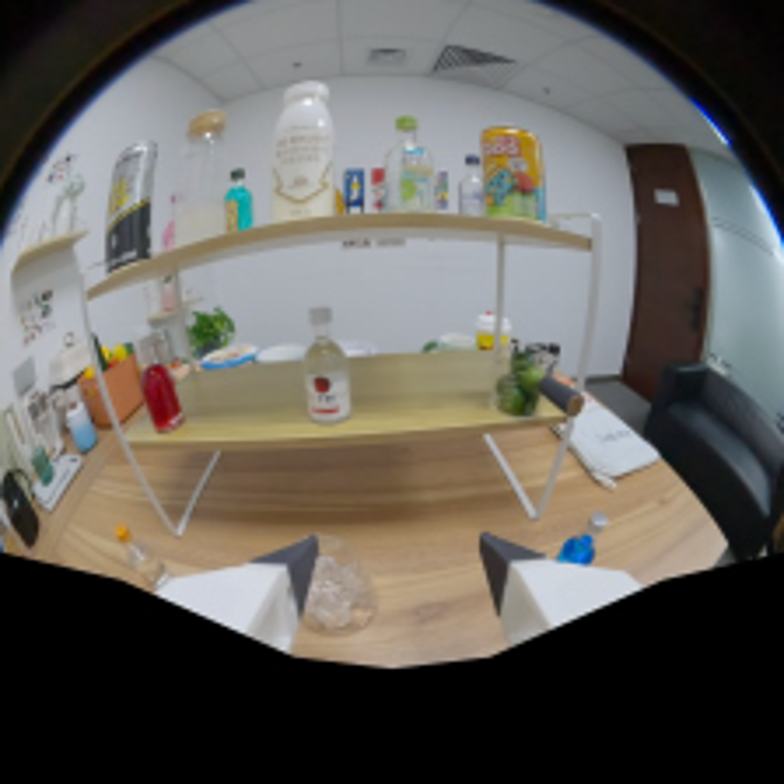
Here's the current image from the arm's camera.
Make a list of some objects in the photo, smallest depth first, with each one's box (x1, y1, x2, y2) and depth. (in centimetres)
1. yellow can: [480, 126, 546, 220], 17.0 cm
2. clear glass bottle: [385, 116, 434, 214], 17.9 cm
3. clear glass bowl: [304, 536, 378, 634], 21.0 cm
4. clear glass bottle: [556, 511, 609, 567], 22.8 cm
5. red bottle: [136, 336, 186, 434], 23.5 cm
6. clear glass bottle: [304, 308, 350, 424], 24.0 cm
7. teal bottle: [224, 168, 252, 234], 25.8 cm
8. green glass jar: [497, 374, 528, 416], 26.0 cm
9. clear glass bottle: [458, 154, 486, 217], 27.2 cm
10. two-tier wooden shelf: [84, 214, 602, 536], 29.6 cm

